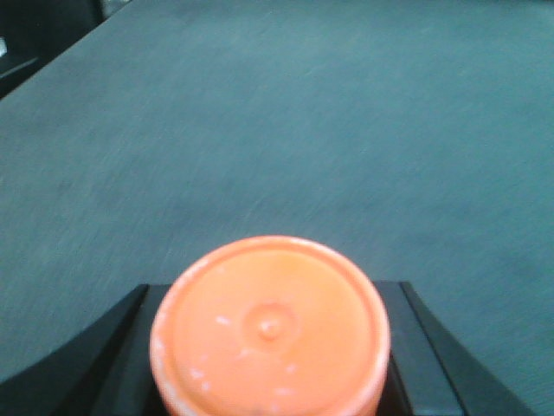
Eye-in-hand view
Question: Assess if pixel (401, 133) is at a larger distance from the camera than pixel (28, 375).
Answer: Yes.

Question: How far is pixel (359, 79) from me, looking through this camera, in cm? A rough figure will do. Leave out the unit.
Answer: 44

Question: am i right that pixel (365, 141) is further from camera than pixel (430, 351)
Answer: Yes.

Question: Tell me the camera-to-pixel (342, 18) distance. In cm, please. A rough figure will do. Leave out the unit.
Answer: 57

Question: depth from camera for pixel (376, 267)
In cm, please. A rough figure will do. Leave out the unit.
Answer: 25

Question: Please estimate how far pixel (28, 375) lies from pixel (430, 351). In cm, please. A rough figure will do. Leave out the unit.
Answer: 7

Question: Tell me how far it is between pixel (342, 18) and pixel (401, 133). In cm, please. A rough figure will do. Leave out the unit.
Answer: 28

